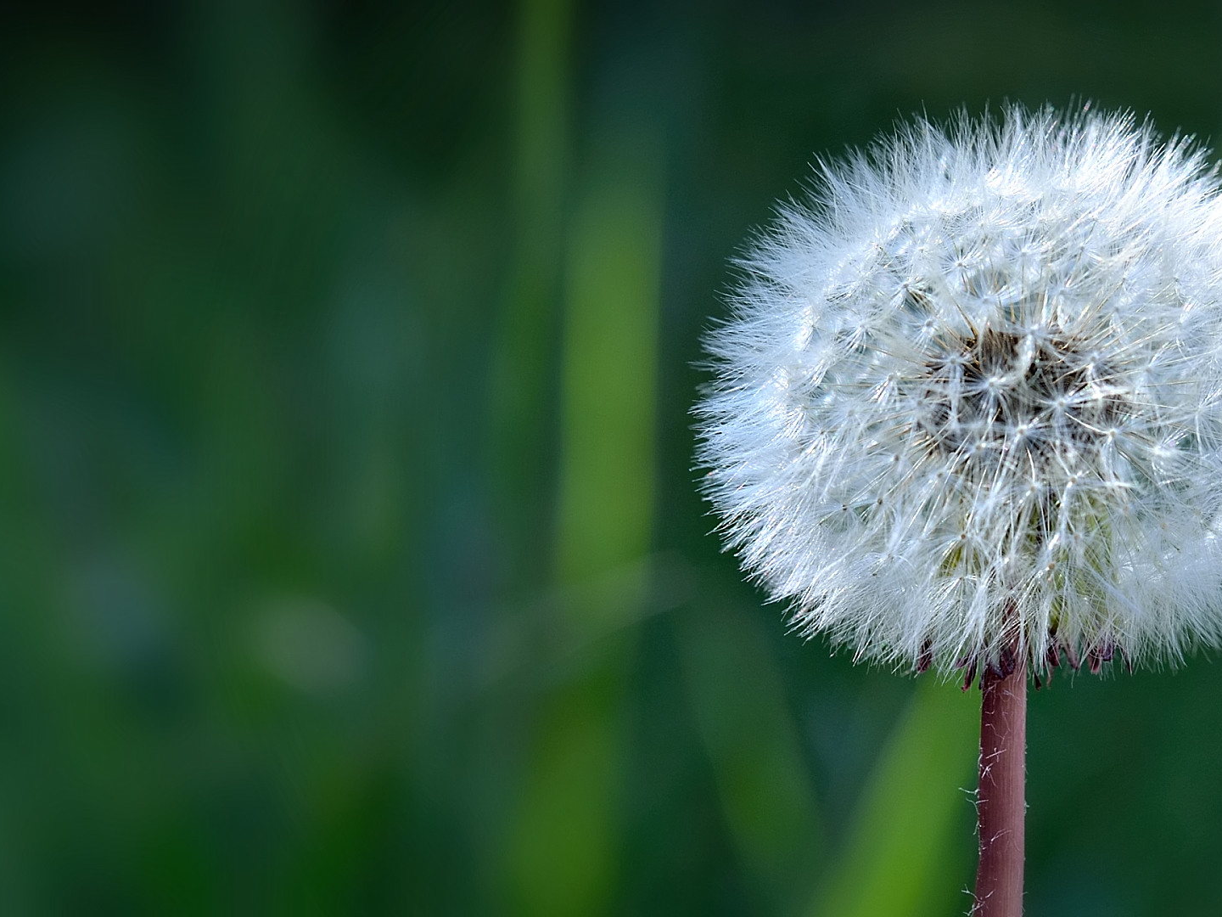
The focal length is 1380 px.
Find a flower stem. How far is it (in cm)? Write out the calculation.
Position in the image: (1001, 795)
Edge pixels: (999, 916), (1015, 665)
Apparent size = sqrt((1015 - 999)**2 + (916 - 665)**2) = 252 px
Actual size ~ 1.5 cm
Distance from the camera = focal length * actual size / apparent size = 1380 * 1.5 / 252 = 8.2 cm
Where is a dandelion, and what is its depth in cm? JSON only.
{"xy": [1020, 408], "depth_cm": 9.1}
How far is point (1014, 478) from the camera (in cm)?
9.0
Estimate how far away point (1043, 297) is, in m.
0.093
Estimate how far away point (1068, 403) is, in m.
0.090
